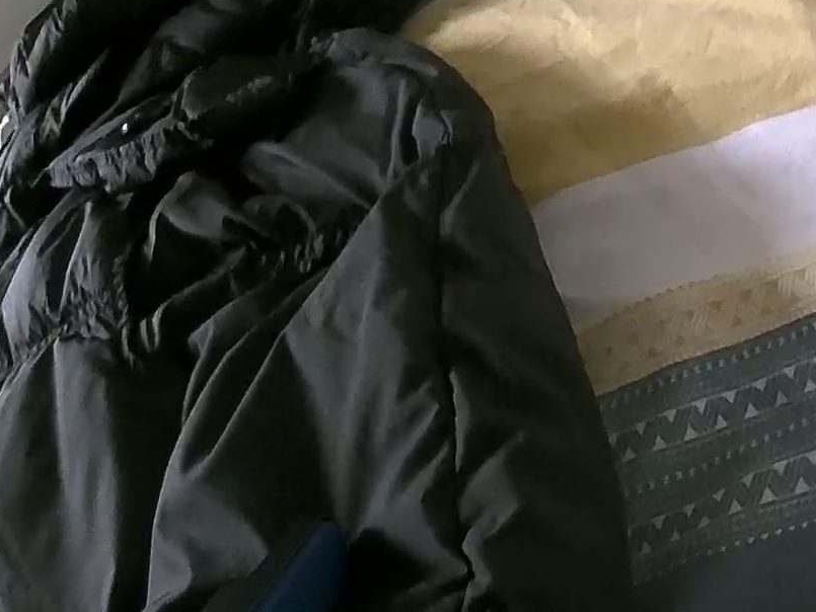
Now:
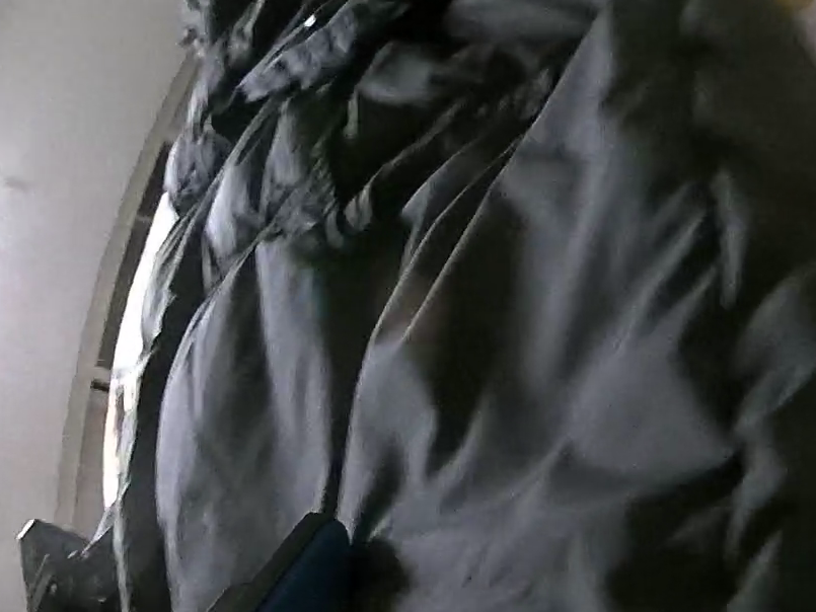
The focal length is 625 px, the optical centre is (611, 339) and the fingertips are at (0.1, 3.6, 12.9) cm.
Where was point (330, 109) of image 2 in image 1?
[132, 226]
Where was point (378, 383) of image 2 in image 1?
[180, 500]
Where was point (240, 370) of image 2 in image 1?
[32, 463]
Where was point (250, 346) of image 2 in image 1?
[43, 441]
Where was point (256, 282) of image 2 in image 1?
[51, 380]
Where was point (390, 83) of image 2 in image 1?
[189, 217]
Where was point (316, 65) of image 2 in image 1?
[123, 174]
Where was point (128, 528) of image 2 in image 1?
out of view
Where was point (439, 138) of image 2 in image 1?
[226, 278]
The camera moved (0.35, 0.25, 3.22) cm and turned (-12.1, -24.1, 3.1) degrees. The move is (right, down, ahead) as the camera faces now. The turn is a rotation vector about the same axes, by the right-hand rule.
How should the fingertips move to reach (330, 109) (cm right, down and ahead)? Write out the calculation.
In image 1: (132, 226)
Lens distortion: too large to triangulate
Depth by eye ≈ 20.1 cm
Right of the camera ≈ -10.3 cm
Down from the camera ≈ -8.4 cm
From the fingertips = (right, down, depth) - fingertips = (-10.3, -8.4, 20.1) - (0.1, 3.6, 12.9) = (-10.4, -12.0, 7.2) cm
Between the fingers? no
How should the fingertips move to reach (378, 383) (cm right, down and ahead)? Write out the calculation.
In image 1: (180, 500)
Lens distortion: too large to triangulate
Depth by eye ≈ 11.2 cm
Right of the camera ≈ -4.4 cm
Down from the camera ≈ 0.8 cm
From the fingertips = (right, down, depth) - fingertips = (-4.4, 0.8, 11.2) - (0.1, 3.6, 12.9) = (-4.5, -2.8, -1.7) cm
Between the fingers? no
